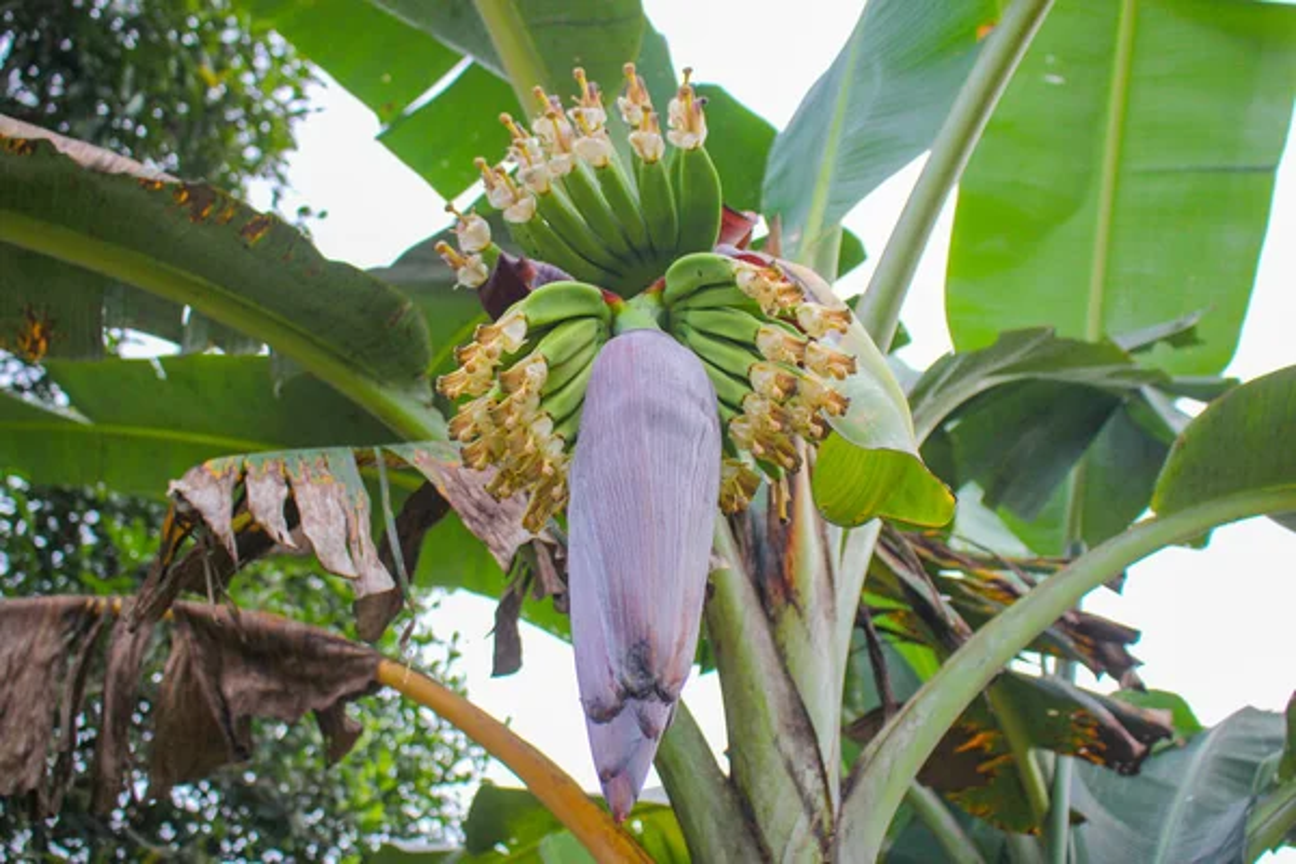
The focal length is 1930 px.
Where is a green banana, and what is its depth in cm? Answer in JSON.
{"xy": [556, 251], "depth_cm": 134.1}
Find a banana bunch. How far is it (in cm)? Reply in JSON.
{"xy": [599, 189], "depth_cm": 130.7}
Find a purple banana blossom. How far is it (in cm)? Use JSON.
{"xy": [638, 547], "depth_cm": 99.0}
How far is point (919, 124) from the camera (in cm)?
176.3
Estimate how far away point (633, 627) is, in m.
0.97
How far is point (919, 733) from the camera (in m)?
1.39
